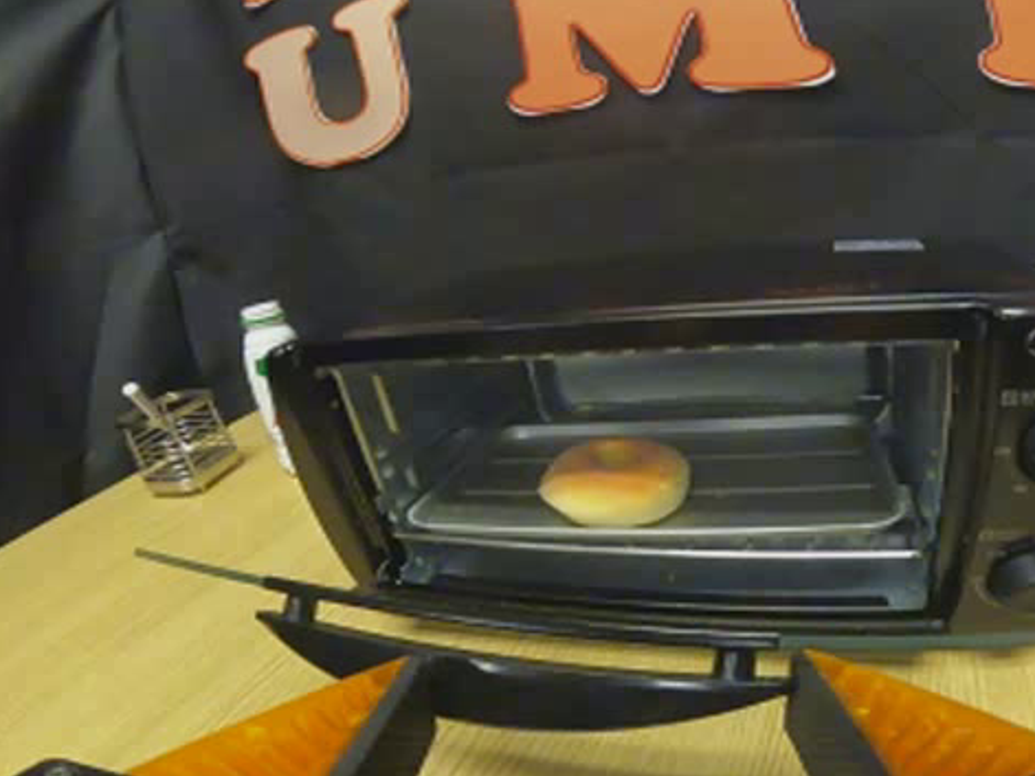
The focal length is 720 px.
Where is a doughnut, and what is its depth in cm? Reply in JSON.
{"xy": [614, 484], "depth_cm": 32.8}
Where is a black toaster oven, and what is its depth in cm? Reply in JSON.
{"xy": [906, 550], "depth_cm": 27.4}
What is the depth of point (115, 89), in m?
0.87
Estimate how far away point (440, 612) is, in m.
0.34
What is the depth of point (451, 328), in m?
0.28
